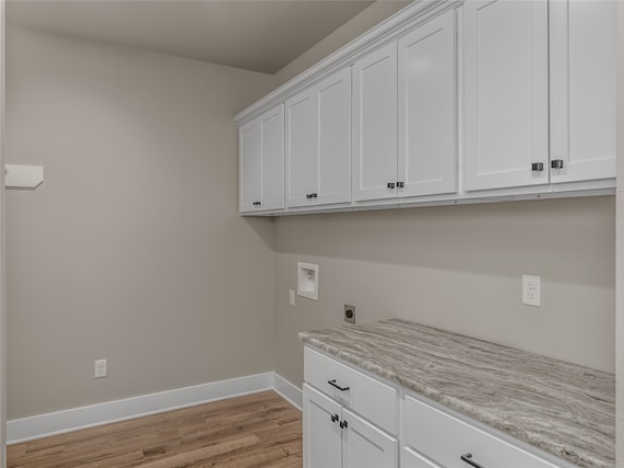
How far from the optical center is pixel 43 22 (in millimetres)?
2674

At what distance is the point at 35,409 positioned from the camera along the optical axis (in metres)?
2.78

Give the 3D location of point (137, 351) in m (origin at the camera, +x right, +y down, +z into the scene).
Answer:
(-1.30, 0.87, 3.11)

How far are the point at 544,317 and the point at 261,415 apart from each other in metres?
2.20

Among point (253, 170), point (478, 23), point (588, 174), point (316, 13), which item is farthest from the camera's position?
point (253, 170)

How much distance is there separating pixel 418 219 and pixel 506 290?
59cm

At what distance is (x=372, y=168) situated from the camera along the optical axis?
6.68 feet

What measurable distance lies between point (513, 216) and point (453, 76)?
602 mm

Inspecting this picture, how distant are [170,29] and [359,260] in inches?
77.4

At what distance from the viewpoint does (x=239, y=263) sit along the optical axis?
11.5 feet

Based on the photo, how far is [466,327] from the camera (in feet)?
6.29

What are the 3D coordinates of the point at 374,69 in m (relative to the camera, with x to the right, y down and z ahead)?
(0.30, -0.79, 2.02)

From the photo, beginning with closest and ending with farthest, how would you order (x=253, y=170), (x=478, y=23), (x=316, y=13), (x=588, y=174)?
(x=588, y=174) → (x=478, y=23) → (x=316, y=13) → (x=253, y=170)

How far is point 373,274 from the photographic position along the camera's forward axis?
8.20ft

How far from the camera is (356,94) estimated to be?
213 cm

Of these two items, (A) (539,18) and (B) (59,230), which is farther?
(B) (59,230)

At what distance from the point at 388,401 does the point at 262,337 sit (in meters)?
2.27

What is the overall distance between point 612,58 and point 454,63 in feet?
1.84

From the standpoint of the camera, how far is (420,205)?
1932 millimetres

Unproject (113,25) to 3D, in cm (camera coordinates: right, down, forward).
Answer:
(-129, -136, 272)

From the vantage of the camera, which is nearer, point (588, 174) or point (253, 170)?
point (588, 174)

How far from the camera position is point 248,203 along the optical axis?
334cm
